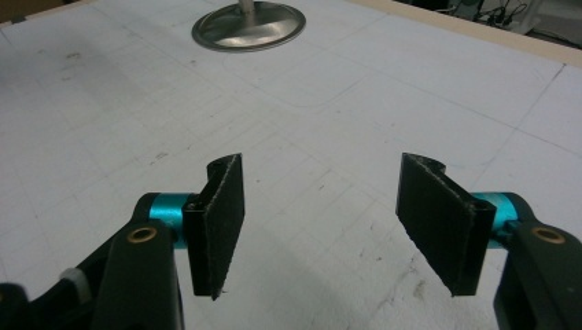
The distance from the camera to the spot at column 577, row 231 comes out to 171 mm.
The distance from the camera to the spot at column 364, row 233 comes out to 179 mm.
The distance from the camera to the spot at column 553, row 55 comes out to 302 mm.
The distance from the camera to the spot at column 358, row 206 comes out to 191 mm.
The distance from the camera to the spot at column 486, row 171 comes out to 205 mm.
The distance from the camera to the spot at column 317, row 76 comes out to 299 mm.
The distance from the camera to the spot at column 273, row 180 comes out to 210 mm.
